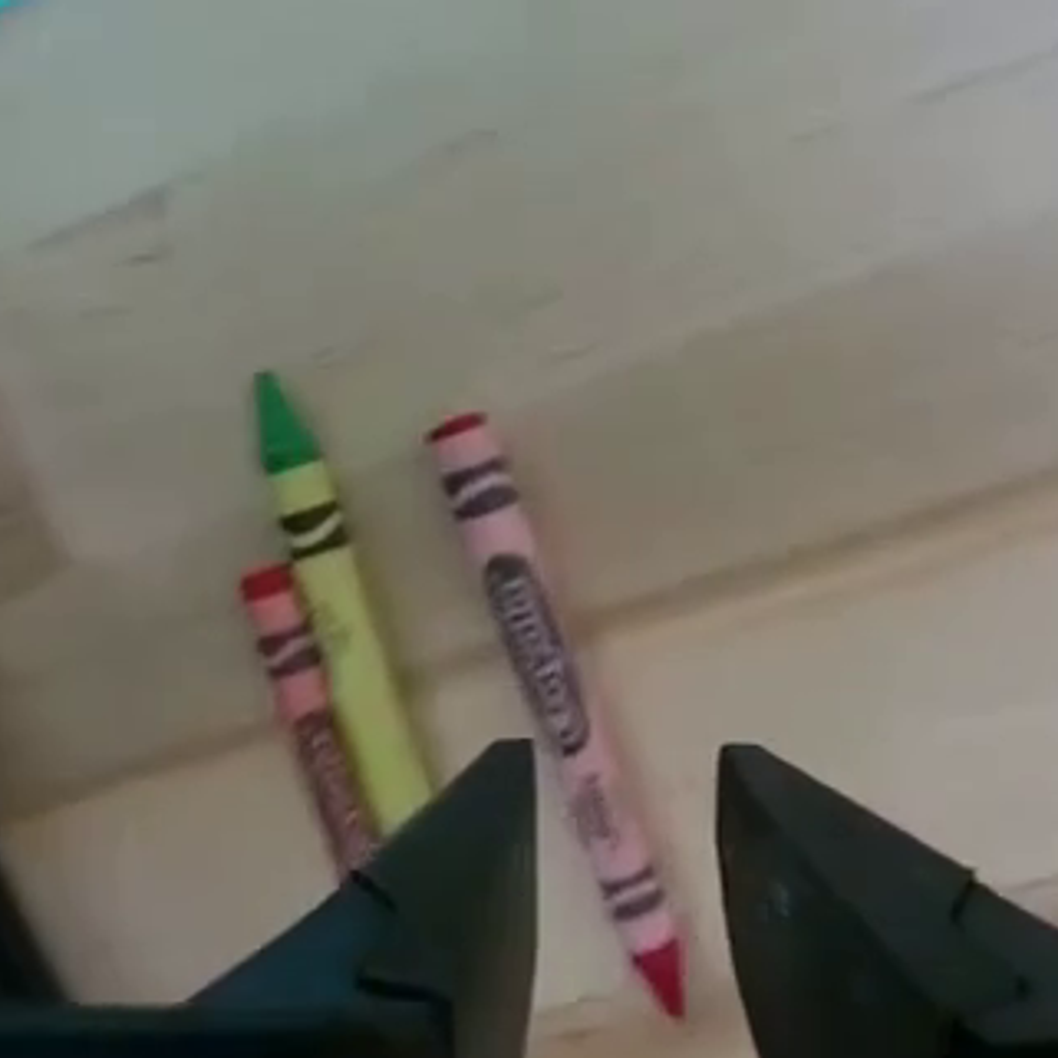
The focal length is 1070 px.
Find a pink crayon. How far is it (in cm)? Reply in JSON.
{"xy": [469, 449], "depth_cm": 14.3}
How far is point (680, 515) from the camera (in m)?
0.144
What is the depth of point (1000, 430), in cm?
13.6
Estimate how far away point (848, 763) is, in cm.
14.9
